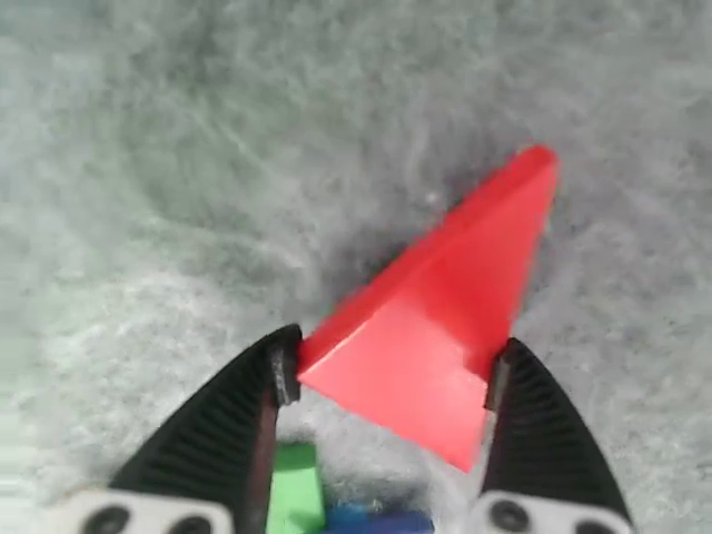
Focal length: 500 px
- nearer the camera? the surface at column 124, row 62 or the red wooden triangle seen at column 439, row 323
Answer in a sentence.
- Out of the surface at column 124, row 62 and the red wooden triangle seen at column 439, row 323, closest to the camera is the surface at column 124, row 62.
